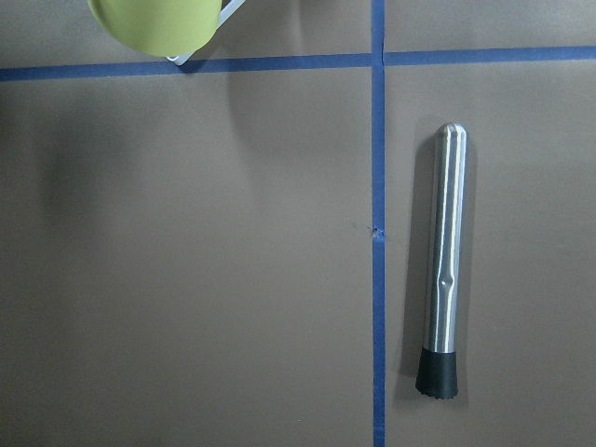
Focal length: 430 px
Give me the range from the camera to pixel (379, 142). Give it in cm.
33.6 centimeters
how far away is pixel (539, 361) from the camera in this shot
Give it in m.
0.350 meters
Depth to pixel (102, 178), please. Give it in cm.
34.9 centimeters
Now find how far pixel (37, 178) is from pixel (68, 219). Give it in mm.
41 millimeters
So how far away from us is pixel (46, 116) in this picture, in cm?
34.6 centimeters
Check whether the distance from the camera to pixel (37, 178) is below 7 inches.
no
